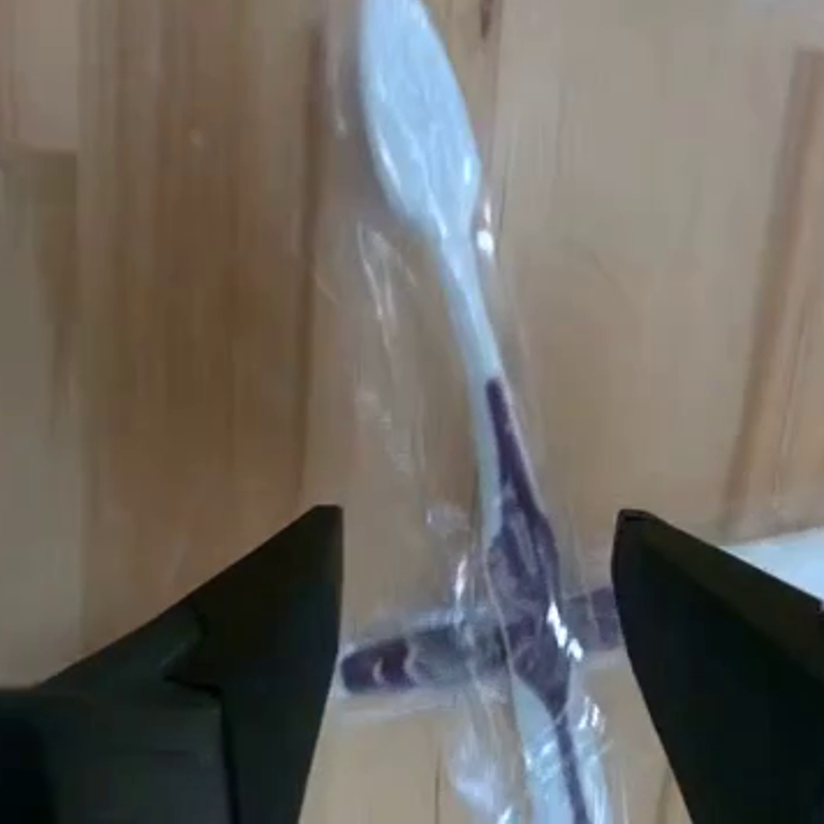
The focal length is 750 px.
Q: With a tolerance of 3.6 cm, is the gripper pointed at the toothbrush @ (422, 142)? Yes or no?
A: no
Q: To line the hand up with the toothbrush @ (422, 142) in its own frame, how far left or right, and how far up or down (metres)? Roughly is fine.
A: left by 0.01, then up by 0.05
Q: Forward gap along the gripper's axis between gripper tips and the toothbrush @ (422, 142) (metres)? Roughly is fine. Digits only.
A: 0.02
